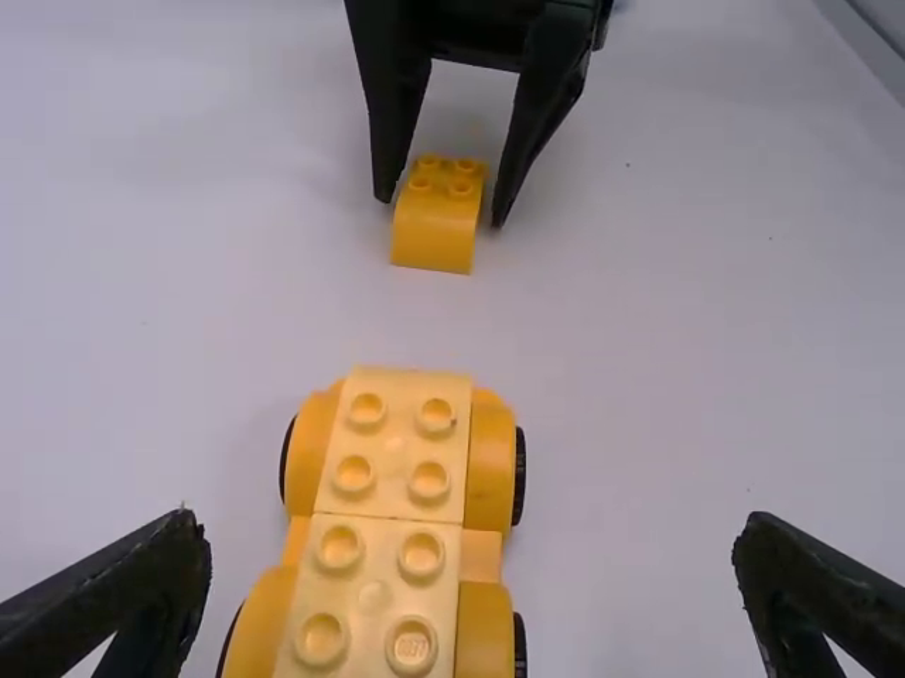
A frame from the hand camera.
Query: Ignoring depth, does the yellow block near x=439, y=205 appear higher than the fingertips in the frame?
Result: Yes
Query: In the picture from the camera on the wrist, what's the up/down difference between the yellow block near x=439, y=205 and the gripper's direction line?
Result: 28 millimeters up
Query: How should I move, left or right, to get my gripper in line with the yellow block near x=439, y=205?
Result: Left
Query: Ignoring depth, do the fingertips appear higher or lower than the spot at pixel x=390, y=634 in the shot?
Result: Higher
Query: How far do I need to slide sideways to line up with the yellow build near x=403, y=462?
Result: 14 millimeters left
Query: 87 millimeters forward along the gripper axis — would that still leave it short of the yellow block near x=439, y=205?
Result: Yes
